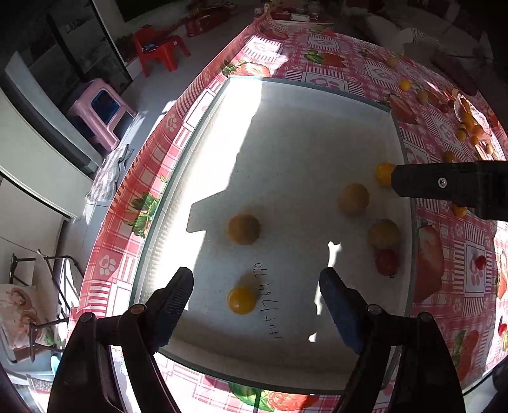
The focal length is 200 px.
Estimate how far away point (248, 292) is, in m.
0.13
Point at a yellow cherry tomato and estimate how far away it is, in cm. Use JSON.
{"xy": [240, 297], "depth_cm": 12.8}
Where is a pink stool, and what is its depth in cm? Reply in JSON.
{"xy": [103, 124], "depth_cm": 86.0}
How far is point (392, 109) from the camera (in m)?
0.22
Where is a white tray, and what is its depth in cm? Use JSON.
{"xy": [274, 151], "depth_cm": 19.0}
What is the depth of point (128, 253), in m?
0.15
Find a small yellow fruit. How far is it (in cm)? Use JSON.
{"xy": [383, 169], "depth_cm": 15.8}
